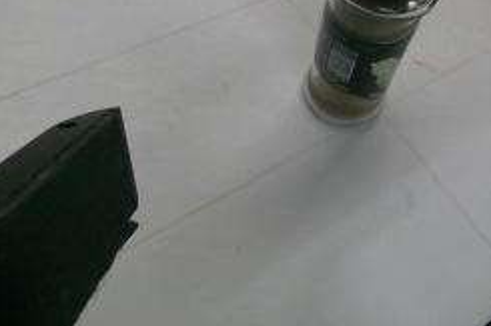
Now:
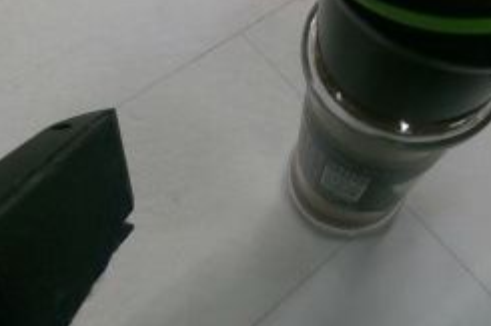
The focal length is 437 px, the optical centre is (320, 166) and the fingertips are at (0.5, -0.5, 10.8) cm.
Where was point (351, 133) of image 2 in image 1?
[349, 11]
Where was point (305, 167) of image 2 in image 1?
[319, 60]
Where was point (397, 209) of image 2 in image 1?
[380, 108]
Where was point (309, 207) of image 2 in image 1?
[317, 98]
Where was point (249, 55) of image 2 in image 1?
[287, 7]
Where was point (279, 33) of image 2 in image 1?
out of view
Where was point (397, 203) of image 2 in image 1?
[380, 99]
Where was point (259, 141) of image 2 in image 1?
[287, 61]
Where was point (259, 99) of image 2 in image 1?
[290, 35]
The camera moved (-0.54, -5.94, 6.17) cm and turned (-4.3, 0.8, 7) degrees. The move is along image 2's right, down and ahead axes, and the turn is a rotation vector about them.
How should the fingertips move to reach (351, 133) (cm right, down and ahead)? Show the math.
Match in image 1: (349, 11)
Lens distortion: small
Corrected for the turn = (349, 11) rotated by (4.3, -0.8, -7) degrees = (322, -29)
Parallax in y = -29 - 133 = -162 px
Pixels from centre = -29 - 166 = -195 px
Depth = (focal length * move down - pixels from centre * move ahead) / parallax = (437 * (-5.94) - (-195) * 6.17) / (-162) = (-2595.78 - (-1203.15)) / (-162) = -1392.63 / (-162) = 8.6 cm
Right of the camera = (x - centre x) * depth / focal length = (351 - 320) * 8.6 / 437 = 0.6 cm
Down from the camera = (y - centre y) * depth / focal length = (133 - 166) * 8.6 / 437 = -0.6 cm
From the fingertips = (right, down, depth) - fingertips = (0.6, -0.6, 8.6) - (0.5, -0.5, 10.8) = (0.1, -0.1, -2.2) cm
Between the fingers? yes
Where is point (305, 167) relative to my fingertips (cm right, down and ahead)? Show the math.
Match in image 1: (319, 60)
Lens distortion: small
Corrected for the turn = (319, 60) rotated by (4.3, -0.8, -7) degrees = (298, 26)
Parallax in y = 26 - 167 = -141 px
Pixels from centre = 26 - 166 = -140 px
Depth = (focal length * move down - pixels from centre * move ahead) / parallax = (437 * (-5.94) - (-140) * 6.17) / (-141) = (-2595.78 - (-863.8)) / (-141) = -1731.98 / (-141) = 12.3 cm
Right of the camera = (x - centre x) * depth / focal length = (305 - 320) * 12.3 / 437 = -0.4 cm
Down from the camera = (y - centre y) * depth / focal length = (167 - 166) * 12.3 / 437 = 0.0 cm
From the fingertips = (right, down, depth) - fingertips = (-0.4, 0.0, 12.3) - (0.5, -0.5, 10.8) = (-0.9, 0.5, 1.5) cm
Between the fingers? maybe
